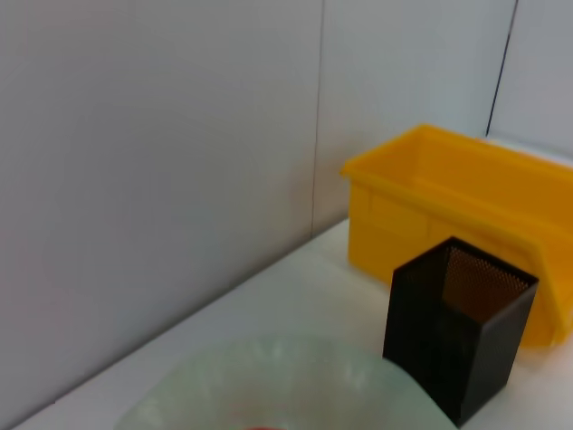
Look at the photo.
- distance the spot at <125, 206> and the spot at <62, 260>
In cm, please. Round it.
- 6 centimetres
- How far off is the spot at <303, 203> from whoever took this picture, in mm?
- 594 millimetres
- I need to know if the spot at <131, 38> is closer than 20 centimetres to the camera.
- no
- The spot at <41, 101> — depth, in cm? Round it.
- 35 centimetres
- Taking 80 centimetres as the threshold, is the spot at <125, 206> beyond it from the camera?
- no
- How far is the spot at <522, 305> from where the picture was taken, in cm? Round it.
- 38 centimetres
